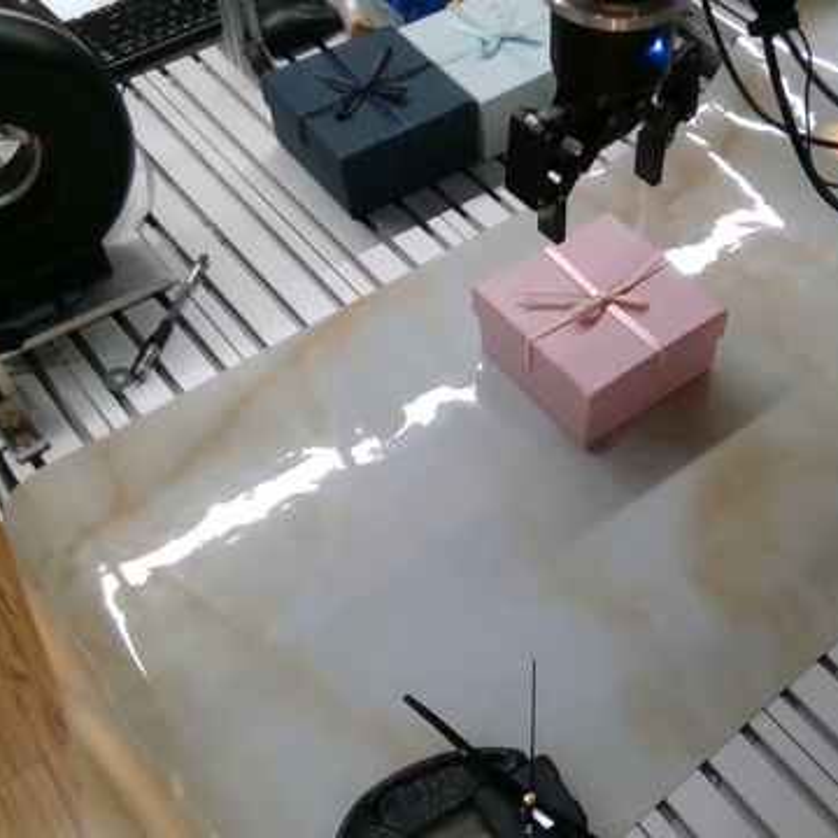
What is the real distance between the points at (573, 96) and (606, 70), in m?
0.030
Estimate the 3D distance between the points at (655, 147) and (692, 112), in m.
0.034
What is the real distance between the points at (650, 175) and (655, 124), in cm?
6.0
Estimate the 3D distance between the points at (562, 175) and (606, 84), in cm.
6.9
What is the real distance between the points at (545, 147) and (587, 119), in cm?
3.5
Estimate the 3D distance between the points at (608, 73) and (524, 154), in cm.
7.1
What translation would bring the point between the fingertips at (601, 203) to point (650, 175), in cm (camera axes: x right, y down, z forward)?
3.5, -2.2, 1.2
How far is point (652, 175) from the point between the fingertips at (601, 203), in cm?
4.3
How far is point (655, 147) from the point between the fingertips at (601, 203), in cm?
5.2
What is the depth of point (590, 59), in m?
0.621
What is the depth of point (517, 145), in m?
0.657
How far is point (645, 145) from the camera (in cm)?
74.7
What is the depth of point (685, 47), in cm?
69.1
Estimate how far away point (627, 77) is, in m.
0.628
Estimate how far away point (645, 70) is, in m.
0.630
